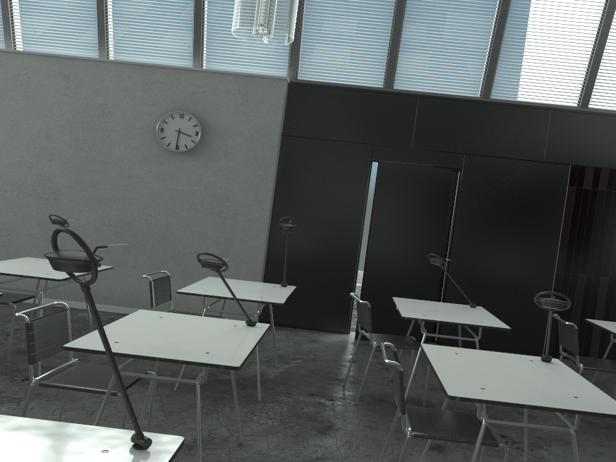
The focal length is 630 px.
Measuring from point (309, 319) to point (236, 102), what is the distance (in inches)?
91.9

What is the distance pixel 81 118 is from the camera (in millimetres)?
6372

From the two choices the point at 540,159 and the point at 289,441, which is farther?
the point at 540,159

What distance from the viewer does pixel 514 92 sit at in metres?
6.30

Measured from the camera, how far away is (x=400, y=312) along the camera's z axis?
13.6 feet

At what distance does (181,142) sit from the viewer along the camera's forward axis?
246 inches

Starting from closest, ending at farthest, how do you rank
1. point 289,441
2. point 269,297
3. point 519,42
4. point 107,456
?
point 107,456
point 289,441
point 269,297
point 519,42

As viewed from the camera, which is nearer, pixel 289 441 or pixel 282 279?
pixel 289 441

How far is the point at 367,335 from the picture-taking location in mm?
4415

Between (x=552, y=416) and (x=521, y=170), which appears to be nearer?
(x=552, y=416)

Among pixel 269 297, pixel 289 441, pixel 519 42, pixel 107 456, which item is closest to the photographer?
pixel 107 456

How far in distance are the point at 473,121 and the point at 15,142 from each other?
183 inches

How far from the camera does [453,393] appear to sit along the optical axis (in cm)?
234

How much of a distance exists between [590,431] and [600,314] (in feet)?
8.13

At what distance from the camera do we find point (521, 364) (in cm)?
296

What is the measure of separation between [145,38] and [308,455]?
15.6 ft

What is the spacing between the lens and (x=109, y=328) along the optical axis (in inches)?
112

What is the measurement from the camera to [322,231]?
646cm

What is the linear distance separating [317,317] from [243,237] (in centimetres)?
115

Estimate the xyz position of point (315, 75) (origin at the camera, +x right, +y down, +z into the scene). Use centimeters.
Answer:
(8, -161, 644)

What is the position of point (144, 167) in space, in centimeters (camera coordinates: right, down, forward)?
(-165, -64, 634)

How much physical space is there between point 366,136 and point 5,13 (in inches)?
154

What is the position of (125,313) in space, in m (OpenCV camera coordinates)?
(-1.85, 0.84, 6.42)
